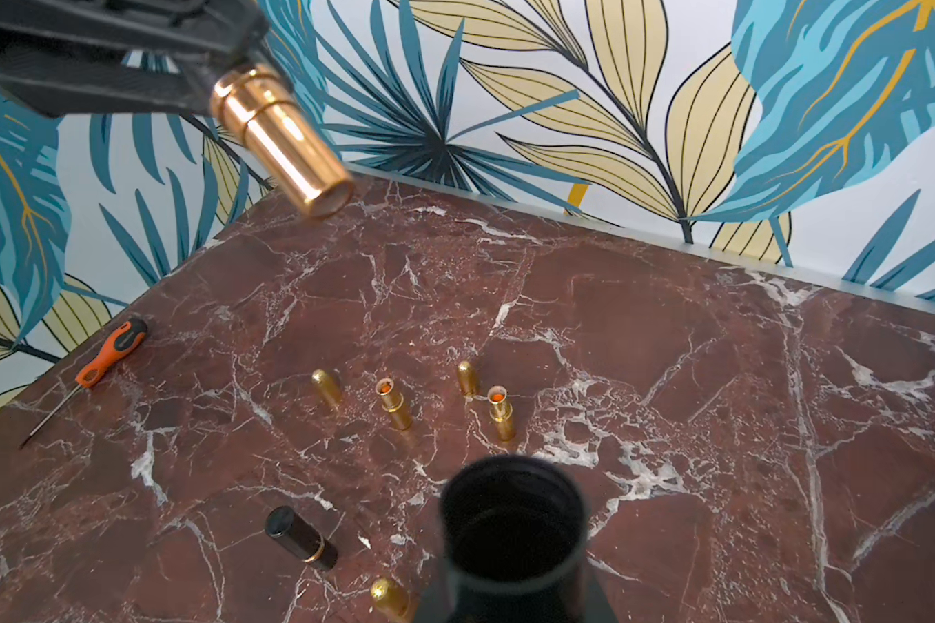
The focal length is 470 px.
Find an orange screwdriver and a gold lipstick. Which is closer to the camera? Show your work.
Orange screwdriver: at (109, 349), depth ≈ 52.8 cm
Gold lipstick: at (281, 140), depth ≈ 12.0 cm
Comparison: 12.0 < 52.8
Closer to the camera: gold lipstick
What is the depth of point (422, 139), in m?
0.68
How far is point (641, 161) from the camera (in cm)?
54.3
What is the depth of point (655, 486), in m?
0.38
